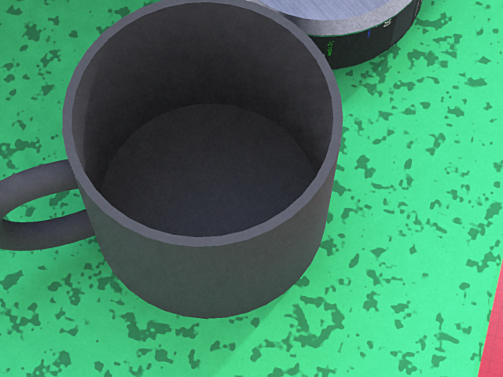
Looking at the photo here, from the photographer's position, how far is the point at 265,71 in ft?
1.309

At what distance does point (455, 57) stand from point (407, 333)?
0.376ft

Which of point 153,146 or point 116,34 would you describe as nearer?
point 116,34

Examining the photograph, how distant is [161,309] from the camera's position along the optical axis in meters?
0.406

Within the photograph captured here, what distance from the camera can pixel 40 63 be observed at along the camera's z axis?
445mm

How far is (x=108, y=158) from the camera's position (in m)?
0.419

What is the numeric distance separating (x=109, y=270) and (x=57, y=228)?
2.9 cm

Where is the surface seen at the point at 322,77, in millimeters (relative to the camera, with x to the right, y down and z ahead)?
(23, -35, 360)

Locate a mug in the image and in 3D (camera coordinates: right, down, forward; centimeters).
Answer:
(193,156), at (-2.2, -1.2, 42.6)

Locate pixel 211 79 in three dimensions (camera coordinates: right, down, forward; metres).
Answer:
(-0.015, -0.040, 0.416)

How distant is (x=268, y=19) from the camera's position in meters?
0.366

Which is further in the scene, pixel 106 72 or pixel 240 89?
pixel 240 89

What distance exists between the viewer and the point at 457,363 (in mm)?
400

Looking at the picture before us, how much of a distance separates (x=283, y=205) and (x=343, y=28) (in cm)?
6.8

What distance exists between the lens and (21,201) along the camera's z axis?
1.163ft

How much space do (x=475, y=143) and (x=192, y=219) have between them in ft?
0.368

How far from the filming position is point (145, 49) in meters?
0.384
